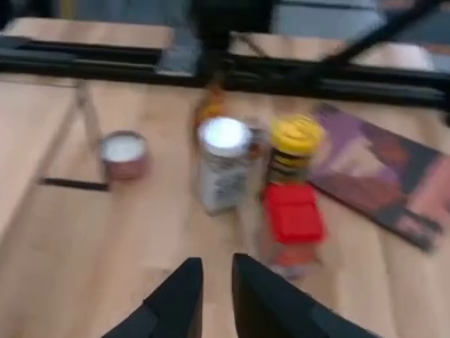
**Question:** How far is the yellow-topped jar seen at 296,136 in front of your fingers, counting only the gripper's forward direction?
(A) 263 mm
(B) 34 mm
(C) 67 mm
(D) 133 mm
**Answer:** (A) 263 mm

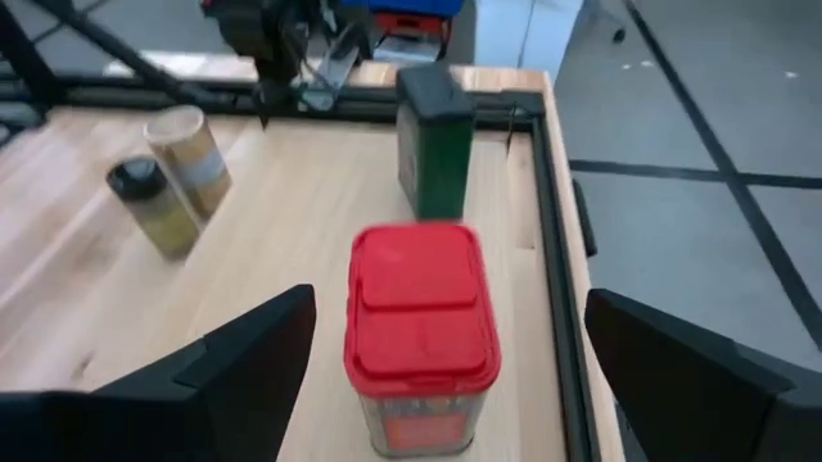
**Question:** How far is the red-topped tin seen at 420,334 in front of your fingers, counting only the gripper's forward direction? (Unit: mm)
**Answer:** 14 mm

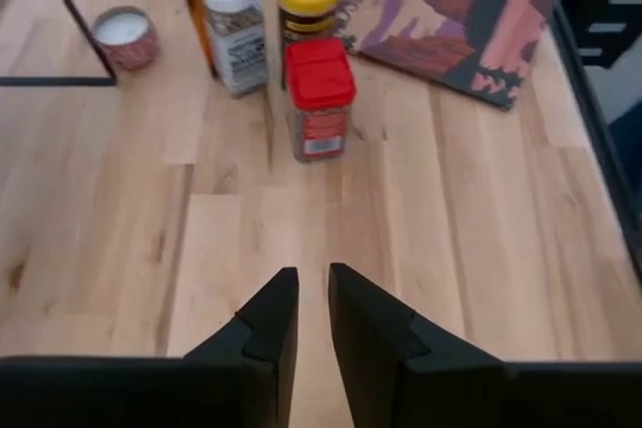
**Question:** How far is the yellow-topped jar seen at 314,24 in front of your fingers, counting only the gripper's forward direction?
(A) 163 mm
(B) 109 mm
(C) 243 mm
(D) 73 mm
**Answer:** (C) 243 mm

